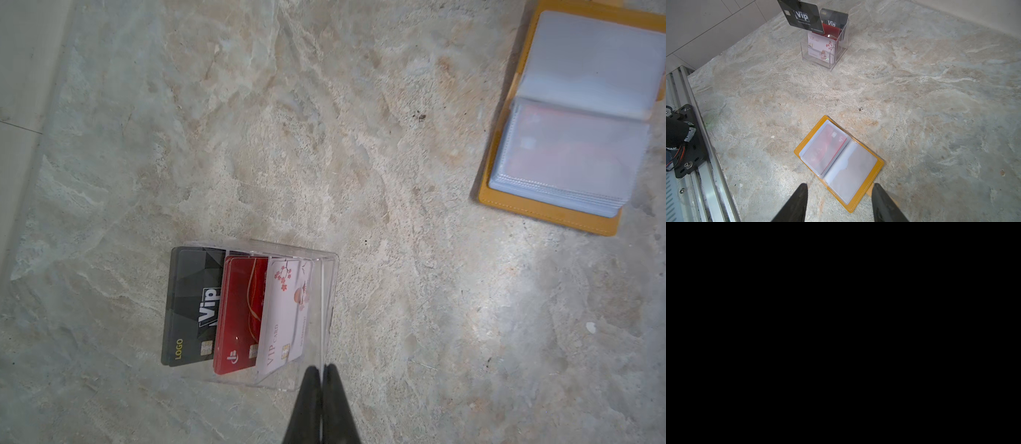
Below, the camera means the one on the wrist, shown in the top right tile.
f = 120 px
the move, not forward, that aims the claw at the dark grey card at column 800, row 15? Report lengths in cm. The offset is 7.0 centimetres left and 15.0 centimetres up.
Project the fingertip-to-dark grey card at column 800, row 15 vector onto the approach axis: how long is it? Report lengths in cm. Around 24.9 centimetres to go.
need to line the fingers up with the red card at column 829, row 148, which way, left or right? Left, judging by the image.
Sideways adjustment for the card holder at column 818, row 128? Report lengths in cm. 4.1 centimetres left to line up with the card holder at column 818, row 128.
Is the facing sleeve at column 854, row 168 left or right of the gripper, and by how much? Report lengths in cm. Looks like 3.5 centimetres right.
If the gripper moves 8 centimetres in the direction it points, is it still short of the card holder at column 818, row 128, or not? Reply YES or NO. YES.
